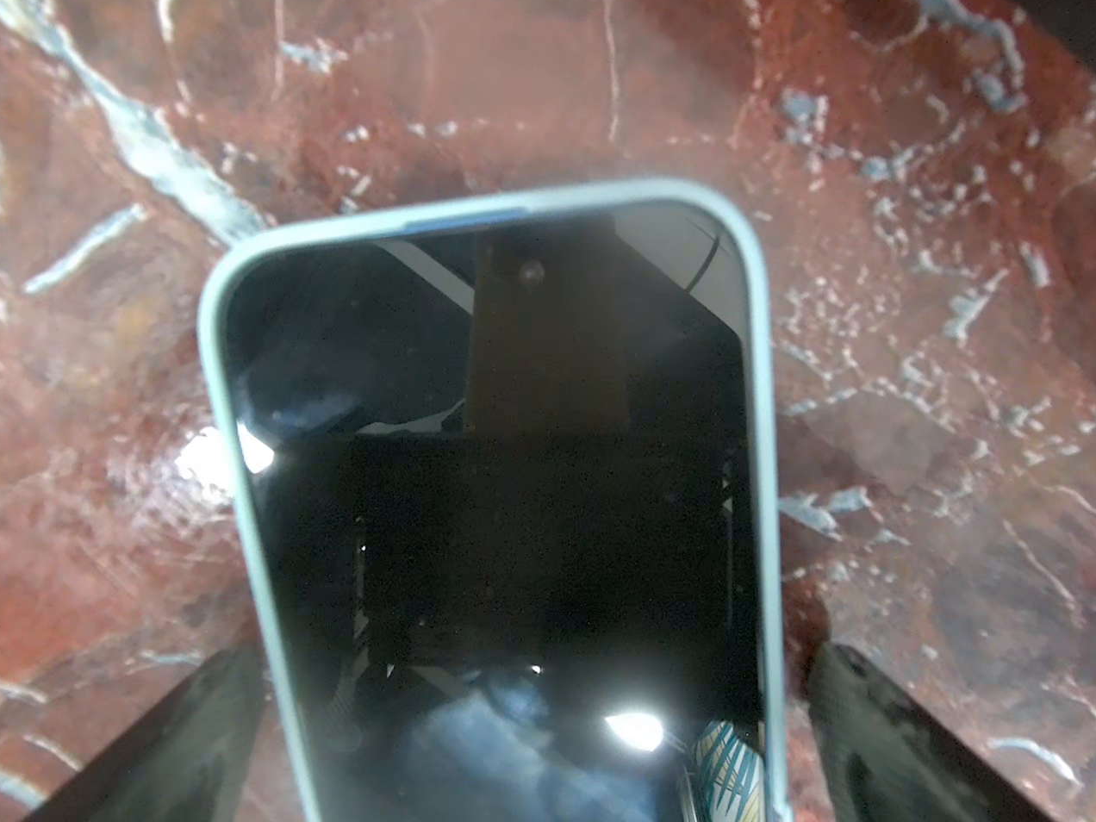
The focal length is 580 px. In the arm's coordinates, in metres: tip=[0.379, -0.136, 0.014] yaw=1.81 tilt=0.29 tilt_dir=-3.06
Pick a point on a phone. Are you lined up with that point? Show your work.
Phone: pixel (493, 472)
Where the gripper would land: (531, 670)
Offset right in the image ≈ -0.005 m
Offset up in the image ≈ 0.033 m
Image right, in the arm's axes = (cos(yaw), sin(yaw)) = (cos(1.81), sin(1.81)) = (-0.237, 0.972)
Image up, in the arm's axes = (-sin(yaw), cos(yaw)) = (-0.972, -0.237)
Move = offset right × image right + offset up × image up = -0.005 × (-0.237, 0.972) + 0.033 × (-0.972, -0.237) = (-0.031, -0.013) m
New position = tip + move = (0.379, -0.136) + (-0.031, -0.013) = (0.348, -0.149) m
Length of the move = √((-0.031)² + (-0.013)²) = 0.034 m
Lined up (within 0.02 m)? 0.034 ≥ 0.02, so no
